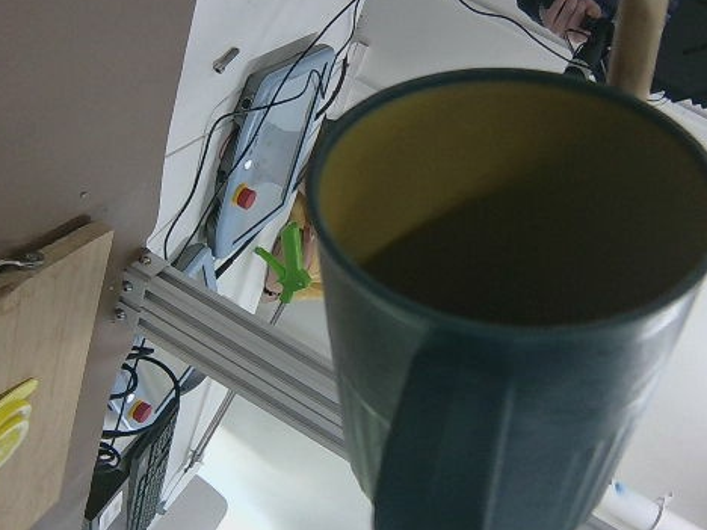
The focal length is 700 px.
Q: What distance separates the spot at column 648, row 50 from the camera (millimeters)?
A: 153
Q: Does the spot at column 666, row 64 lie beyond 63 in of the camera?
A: No.
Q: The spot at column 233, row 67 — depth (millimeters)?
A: 816
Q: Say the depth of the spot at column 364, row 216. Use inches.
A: 6.5
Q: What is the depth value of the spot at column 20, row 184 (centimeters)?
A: 40.3
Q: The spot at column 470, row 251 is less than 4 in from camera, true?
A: No.
